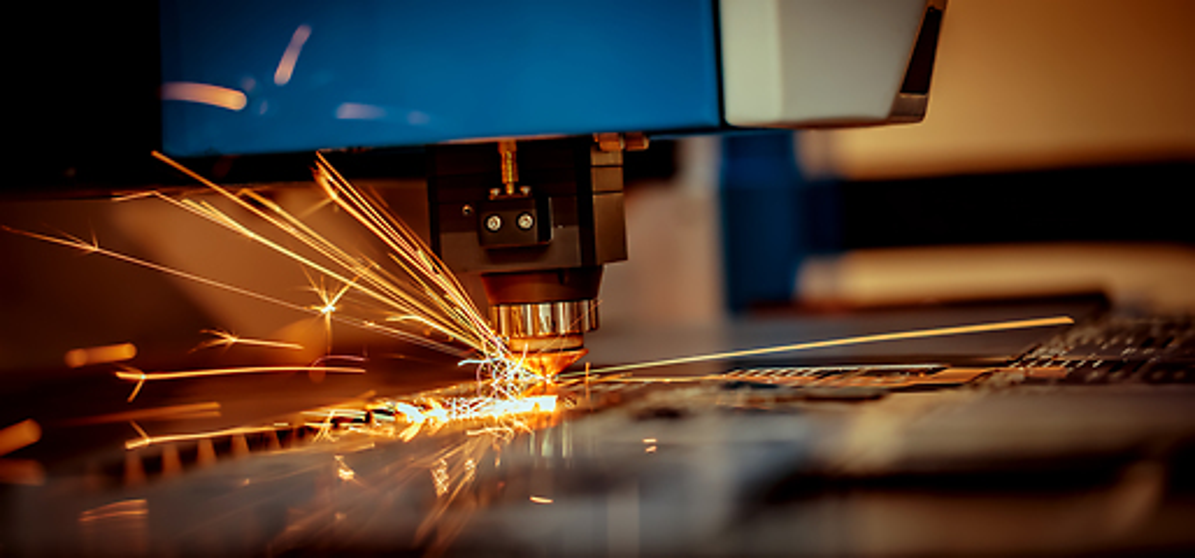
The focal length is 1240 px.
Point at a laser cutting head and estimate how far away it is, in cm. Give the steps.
Pixel: (533, 233)
Edges: (512, 140), (559, 370)
Size in pixels = √((559 − 512)² + (370 − 140)²) = 235 px
Actual size ≈ 10.0 cm
Distance from the camera = focal length × actual size / size in pixels = 1240 × 10.0 / 235 = 52.8 cm
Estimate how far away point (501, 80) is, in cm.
50.7
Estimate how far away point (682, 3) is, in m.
0.50
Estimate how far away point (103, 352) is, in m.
0.76
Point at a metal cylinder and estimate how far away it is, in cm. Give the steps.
Pixel: (545, 319)
Edges: (491, 322), (596, 315)
Size in pixels = √((596 − 491)² + (322 − 315)²) = 105 px
Actual size ≈ 4.5 cm
Distance from the camera = focal length × actual size / size in pixels = 1240 × 4.5 / 105 = 53.1 cm
